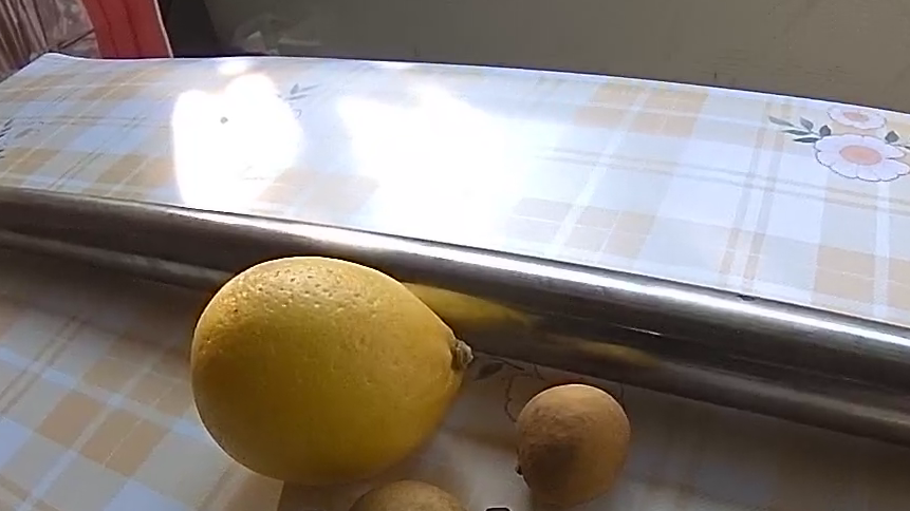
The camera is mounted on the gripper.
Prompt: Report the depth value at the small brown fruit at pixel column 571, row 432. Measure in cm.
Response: 17.0 centimetres

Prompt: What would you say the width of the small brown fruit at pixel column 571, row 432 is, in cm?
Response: 2.5 centimetres

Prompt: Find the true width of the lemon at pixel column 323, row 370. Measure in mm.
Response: 60 millimetres

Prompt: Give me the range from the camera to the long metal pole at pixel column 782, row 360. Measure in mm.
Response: 169 millimetres

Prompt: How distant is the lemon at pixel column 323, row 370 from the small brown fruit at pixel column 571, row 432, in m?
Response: 0.055 metres

